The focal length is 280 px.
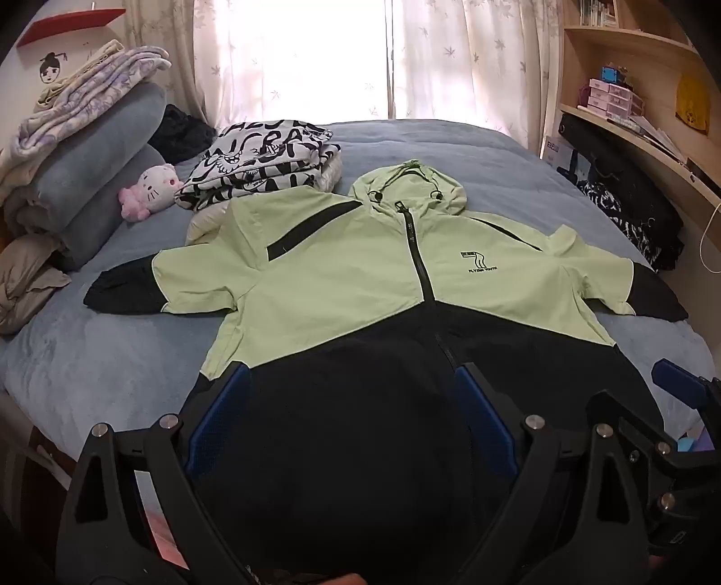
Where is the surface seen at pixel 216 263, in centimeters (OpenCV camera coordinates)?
(-27.0, -4.7, 49.4)

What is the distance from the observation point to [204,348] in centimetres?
37.2

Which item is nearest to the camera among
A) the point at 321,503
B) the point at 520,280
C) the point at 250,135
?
the point at 321,503

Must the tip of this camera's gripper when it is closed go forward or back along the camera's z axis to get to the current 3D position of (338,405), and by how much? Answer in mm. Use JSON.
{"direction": "forward", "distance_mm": 151}

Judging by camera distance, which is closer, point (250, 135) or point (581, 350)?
point (581, 350)

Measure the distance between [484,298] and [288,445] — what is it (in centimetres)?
34.2

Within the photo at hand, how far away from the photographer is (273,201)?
511mm

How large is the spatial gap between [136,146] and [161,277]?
2.497ft

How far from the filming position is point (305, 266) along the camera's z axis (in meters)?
0.479

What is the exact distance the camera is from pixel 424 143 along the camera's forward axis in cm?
99.3

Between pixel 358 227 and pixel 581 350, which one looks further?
pixel 358 227

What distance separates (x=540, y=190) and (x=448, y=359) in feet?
2.463

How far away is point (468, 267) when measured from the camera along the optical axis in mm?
459

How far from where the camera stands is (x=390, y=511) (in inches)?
7.37

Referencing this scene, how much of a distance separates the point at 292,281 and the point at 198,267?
0.207 metres

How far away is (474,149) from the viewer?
95.8 cm

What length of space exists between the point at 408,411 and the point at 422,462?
0.189ft

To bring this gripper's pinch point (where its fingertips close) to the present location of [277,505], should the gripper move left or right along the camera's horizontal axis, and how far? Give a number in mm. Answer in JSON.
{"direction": "left", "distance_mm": 75}

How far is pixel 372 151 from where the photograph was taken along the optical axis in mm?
918

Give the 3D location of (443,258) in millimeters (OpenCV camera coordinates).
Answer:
(157, -51, 479)

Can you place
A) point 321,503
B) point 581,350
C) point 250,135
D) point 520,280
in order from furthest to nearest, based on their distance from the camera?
point 250,135, point 520,280, point 581,350, point 321,503

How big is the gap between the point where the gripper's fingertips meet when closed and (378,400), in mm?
173

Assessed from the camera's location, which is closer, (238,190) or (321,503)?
(321,503)

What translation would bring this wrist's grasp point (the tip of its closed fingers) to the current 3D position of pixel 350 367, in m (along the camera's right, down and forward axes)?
(-0.005, 0.060, 0.187)

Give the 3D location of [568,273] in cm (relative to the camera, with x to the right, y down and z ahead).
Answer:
(40.8, -2.7, 41.7)

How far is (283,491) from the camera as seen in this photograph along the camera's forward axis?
21.2cm

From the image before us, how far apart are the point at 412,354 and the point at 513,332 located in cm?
15.5
